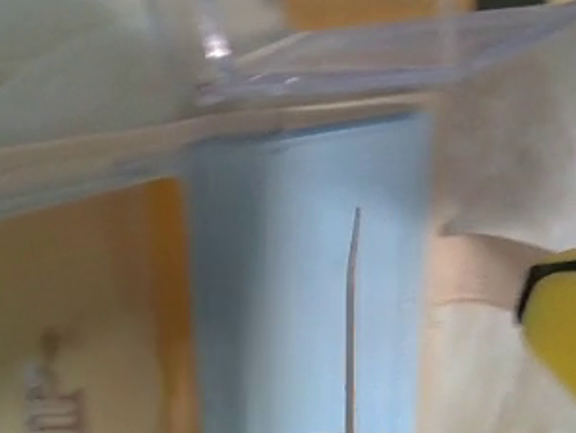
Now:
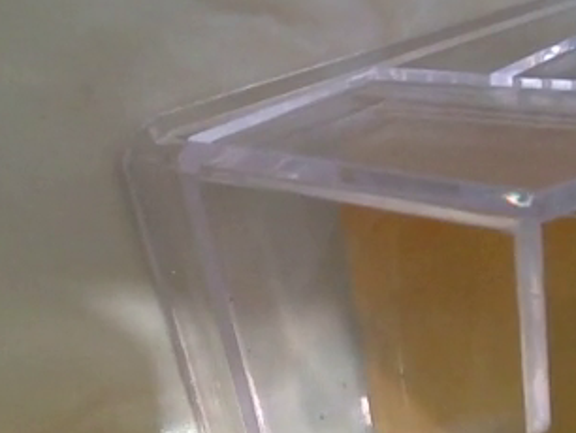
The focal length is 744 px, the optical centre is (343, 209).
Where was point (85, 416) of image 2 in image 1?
out of view
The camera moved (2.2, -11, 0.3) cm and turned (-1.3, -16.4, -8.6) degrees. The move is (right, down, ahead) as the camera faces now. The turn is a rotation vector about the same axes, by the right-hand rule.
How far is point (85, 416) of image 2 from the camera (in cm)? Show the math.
Same point in image 1: out of view, so can't triangulate
Depth by eye ≈ 9.4 cm
